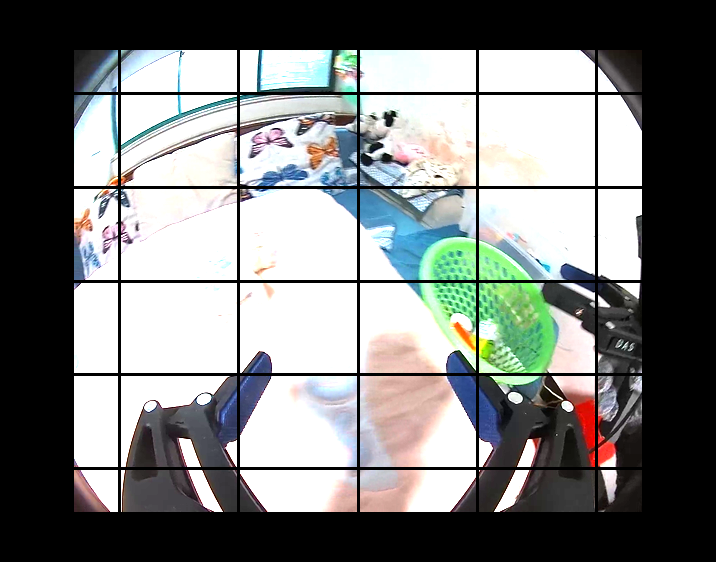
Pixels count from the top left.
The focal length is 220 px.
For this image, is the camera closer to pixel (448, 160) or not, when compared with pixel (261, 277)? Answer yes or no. no
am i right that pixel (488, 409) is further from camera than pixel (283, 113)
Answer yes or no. no
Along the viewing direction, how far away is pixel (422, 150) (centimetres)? 94.9
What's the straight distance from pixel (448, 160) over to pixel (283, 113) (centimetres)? 136.7
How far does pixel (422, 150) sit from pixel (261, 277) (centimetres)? 110.4
